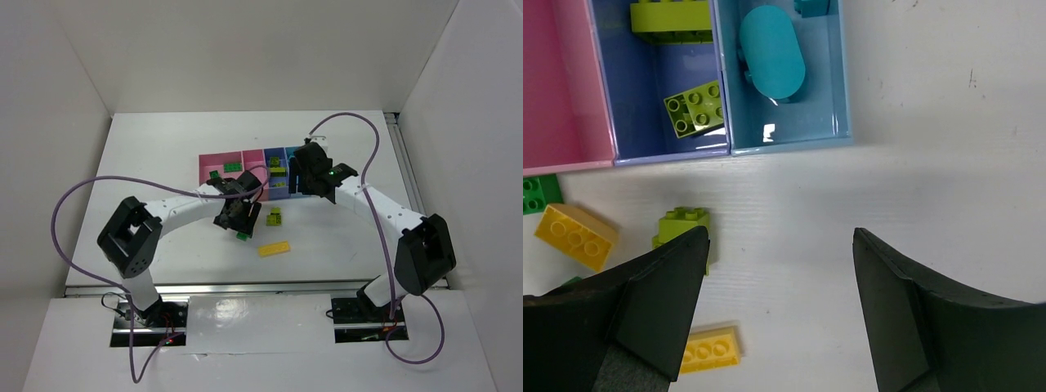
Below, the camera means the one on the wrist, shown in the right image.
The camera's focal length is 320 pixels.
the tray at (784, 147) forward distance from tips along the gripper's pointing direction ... 6 cm
